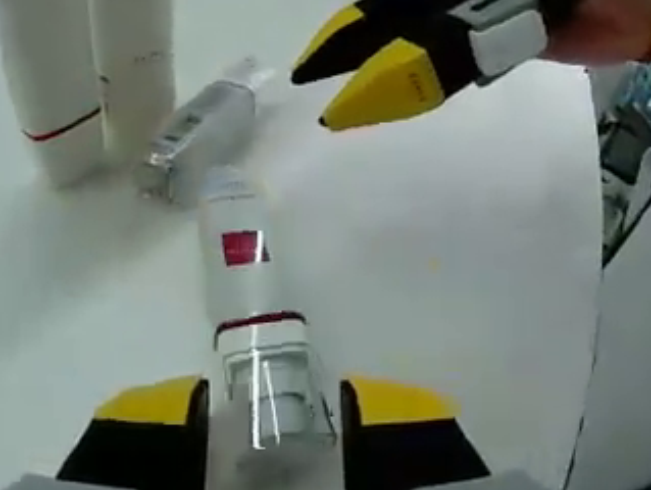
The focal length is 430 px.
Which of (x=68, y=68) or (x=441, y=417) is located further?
(x=68, y=68)

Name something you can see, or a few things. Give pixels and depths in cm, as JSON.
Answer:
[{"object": "toppled bottle", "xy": [252, 307], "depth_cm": 12.8}]

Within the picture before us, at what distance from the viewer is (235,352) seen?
0.12 meters

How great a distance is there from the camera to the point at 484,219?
0.741 ft

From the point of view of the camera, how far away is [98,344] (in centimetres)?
13.9

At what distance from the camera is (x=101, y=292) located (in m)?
0.15

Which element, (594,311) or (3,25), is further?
(594,311)

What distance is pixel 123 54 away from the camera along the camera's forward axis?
175mm

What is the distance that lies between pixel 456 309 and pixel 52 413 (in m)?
0.16

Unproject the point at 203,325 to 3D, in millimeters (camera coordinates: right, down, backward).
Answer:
(-45, 31, -155)

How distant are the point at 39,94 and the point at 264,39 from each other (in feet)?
0.85

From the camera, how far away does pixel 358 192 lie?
0.734 ft

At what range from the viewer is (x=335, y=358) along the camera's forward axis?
0.16 meters

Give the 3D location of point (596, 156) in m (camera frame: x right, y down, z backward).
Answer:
(0.235, -0.065, -0.311)

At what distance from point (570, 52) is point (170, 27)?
0.20 meters

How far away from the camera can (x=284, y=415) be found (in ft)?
0.37

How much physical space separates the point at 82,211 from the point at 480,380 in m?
0.19

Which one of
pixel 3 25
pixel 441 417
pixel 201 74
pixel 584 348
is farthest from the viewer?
pixel 201 74
